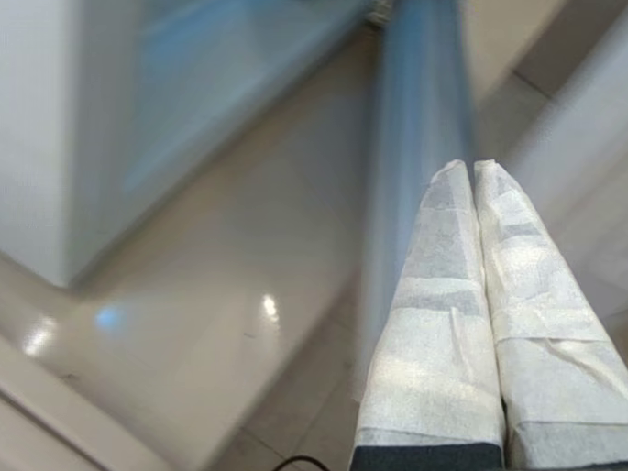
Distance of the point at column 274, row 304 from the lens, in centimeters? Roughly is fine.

34 centimeters

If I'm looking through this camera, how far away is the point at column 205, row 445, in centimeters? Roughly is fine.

29 centimeters

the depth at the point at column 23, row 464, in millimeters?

241 millimeters

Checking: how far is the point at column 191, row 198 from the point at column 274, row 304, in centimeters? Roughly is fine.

8 centimeters

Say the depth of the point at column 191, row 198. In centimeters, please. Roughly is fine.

36 centimeters

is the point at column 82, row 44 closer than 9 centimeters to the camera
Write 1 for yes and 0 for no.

0

